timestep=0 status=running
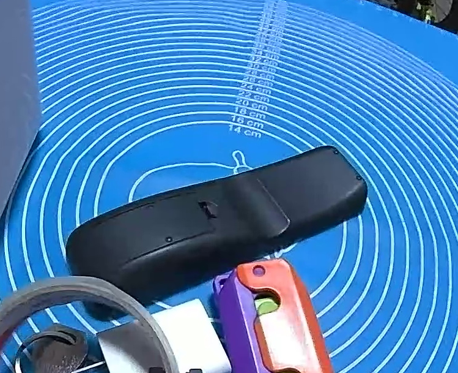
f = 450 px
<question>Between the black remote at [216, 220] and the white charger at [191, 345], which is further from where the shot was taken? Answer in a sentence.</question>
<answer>The farther one is the black remote.</answer>
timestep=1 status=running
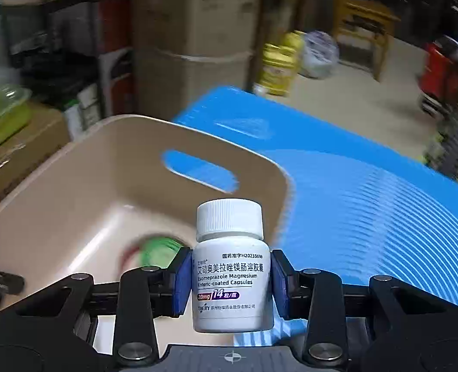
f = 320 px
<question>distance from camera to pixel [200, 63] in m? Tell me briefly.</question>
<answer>Estimated at 0.974 metres.</answer>
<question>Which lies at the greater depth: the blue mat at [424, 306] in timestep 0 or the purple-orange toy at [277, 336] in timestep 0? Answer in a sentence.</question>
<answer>The blue mat is deeper.</answer>
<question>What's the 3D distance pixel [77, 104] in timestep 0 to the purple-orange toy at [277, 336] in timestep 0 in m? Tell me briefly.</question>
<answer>Estimated: 0.204 metres.</answer>
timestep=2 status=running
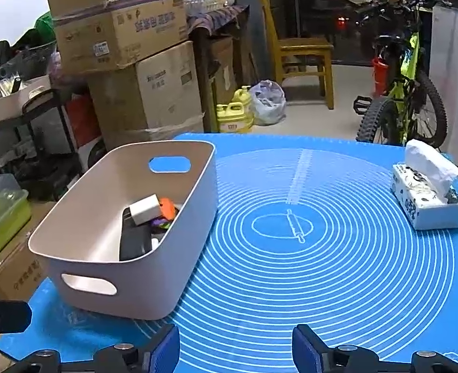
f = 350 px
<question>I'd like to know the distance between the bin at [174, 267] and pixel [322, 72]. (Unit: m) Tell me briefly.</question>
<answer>Estimated: 2.145 metres.</answer>
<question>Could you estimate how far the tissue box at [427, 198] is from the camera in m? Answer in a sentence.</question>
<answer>It's about 0.511 metres away.</answer>
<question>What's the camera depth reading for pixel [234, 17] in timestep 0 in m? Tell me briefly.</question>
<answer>Depth: 0.403 metres.</answer>
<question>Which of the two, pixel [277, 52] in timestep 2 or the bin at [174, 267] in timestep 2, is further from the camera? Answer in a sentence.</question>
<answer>Pixel [277, 52] in timestep 2 is farther.</answer>
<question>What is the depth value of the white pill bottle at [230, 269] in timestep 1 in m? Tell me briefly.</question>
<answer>About 0.122 metres from the camera.</answer>
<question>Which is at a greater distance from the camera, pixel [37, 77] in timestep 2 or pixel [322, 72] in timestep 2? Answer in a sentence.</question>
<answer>I think pixel [322, 72] in timestep 2.</answer>
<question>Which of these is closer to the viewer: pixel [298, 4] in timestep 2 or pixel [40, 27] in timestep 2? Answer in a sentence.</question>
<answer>Pixel [40, 27] in timestep 2 is closest.</answer>
